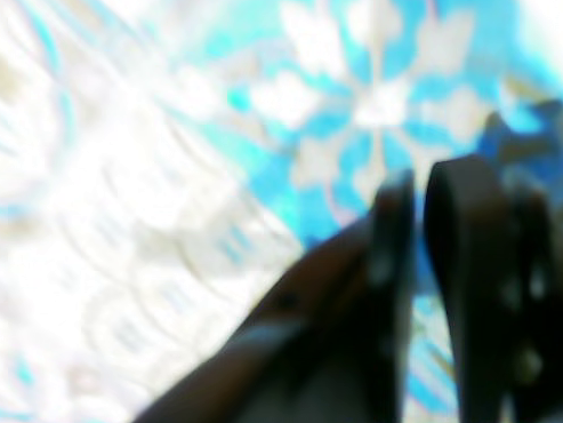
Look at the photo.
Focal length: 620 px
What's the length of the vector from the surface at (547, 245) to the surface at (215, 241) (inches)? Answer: 4.8 in
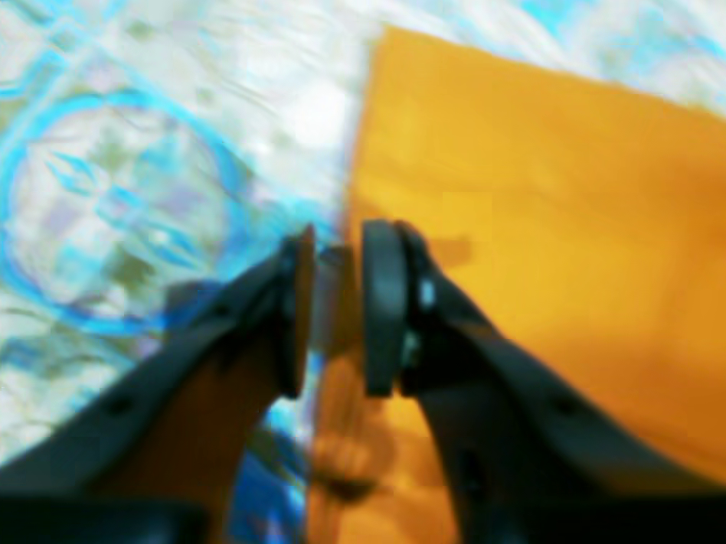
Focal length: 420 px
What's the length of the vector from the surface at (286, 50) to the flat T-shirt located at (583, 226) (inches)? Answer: 5.6 in
